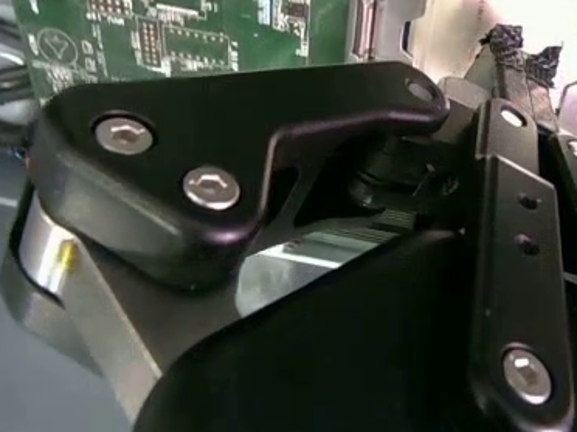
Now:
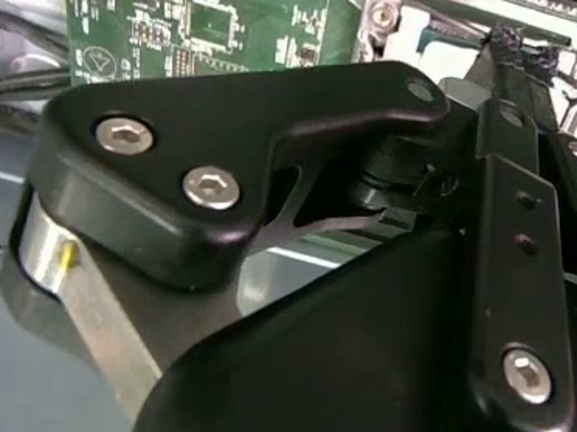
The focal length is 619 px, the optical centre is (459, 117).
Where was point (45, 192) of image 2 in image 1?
on the gripper
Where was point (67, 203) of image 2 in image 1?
on the gripper
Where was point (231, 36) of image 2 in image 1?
out of view
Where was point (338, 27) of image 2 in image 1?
out of view
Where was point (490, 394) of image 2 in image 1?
on the gripper
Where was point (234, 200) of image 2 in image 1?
on the gripper
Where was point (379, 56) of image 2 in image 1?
out of view
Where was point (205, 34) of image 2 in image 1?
out of view
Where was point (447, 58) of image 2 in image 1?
out of view
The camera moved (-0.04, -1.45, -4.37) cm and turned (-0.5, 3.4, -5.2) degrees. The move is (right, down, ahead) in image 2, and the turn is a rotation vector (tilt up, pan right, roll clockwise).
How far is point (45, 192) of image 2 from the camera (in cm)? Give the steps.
Same point in image 1: it moves with the camera, so can't triangulate
Estimated depth ≈ 7.0 cm
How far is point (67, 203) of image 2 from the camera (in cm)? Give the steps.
Same point in image 1: it moves with the camera, so can't triangulate
Estimated depth ≈ 6.9 cm
